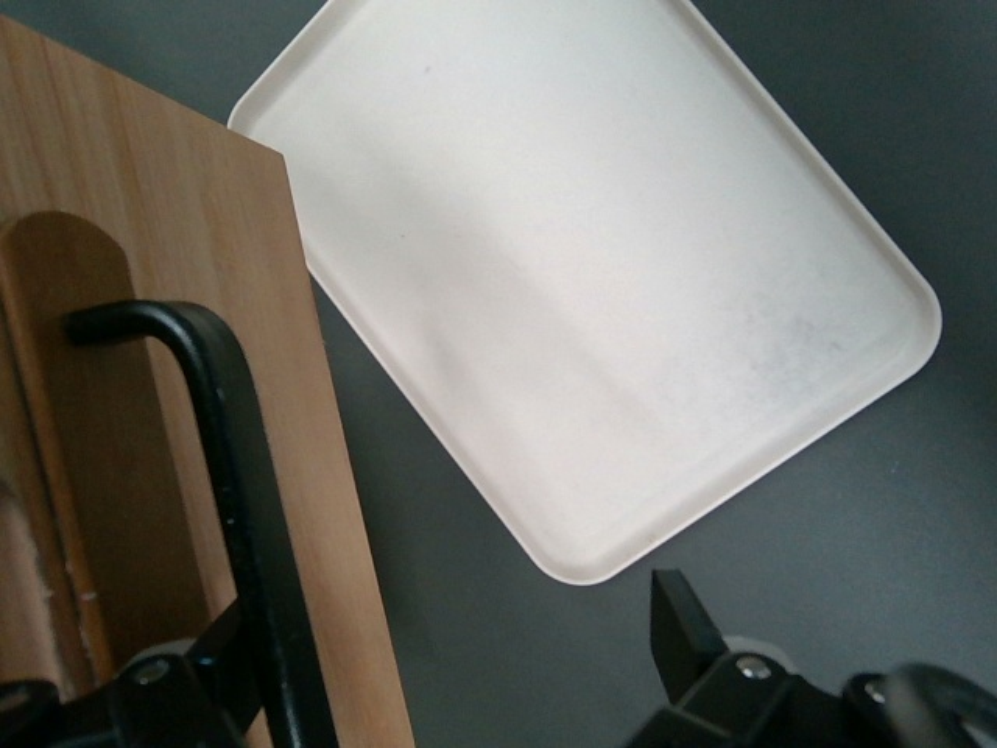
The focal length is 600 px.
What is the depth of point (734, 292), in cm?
34.1
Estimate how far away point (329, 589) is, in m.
0.197
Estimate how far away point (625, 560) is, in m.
0.370
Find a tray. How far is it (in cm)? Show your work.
Location: (620, 287)
Opposite edges: (387, 368), (757, 83)
Apparent size = sqrt((757 - 387)**2 + (368 - 83)**2) = 467 px
Physical size ~ 27.2 cm
Depth = focal length * physical size / apparent size = 600 * 27.2 / 467 = 34.9 cm
